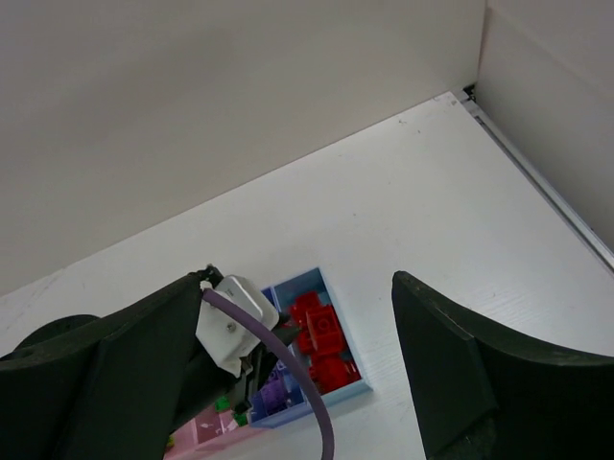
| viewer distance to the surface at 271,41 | 21.2 inches. |
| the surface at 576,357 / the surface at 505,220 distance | 21.9 inches. |
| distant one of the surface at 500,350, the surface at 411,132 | The surface at 411,132. |
